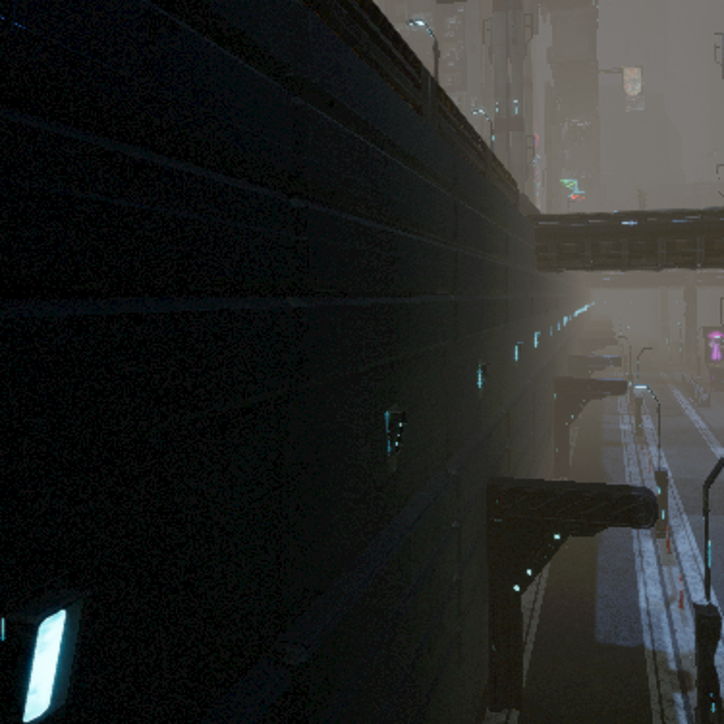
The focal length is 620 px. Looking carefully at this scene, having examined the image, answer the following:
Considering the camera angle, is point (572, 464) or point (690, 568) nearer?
point (690, 568)

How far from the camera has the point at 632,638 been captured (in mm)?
16766

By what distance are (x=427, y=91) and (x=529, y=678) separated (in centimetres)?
1362

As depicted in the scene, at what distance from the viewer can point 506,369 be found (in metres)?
18.0

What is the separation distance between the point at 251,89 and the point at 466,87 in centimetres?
6429

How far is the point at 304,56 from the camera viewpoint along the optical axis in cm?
553

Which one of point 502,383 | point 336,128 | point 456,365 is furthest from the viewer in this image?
point 502,383

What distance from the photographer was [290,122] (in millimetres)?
5341

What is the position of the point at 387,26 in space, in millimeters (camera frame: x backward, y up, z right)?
(-8858, 5136, 386)

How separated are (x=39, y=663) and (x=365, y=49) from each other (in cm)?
742

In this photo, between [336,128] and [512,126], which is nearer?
[336,128]

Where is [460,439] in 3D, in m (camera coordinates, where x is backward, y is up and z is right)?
(-12.57, -1.49, 2.04)

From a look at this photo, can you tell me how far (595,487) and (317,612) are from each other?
8.53 meters

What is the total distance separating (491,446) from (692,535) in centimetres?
1341

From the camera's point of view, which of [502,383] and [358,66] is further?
[502,383]

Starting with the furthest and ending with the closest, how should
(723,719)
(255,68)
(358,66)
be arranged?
(723,719), (358,66), (255,68)

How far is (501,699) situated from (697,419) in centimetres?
3565

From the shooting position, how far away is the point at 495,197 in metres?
14.9

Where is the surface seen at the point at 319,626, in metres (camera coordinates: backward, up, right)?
(-6.52, -2.51, -0.35)

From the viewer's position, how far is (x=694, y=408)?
47129 mm

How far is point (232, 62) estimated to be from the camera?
4518 mm

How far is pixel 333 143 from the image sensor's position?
20.2 ft

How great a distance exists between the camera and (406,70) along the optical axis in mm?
9737
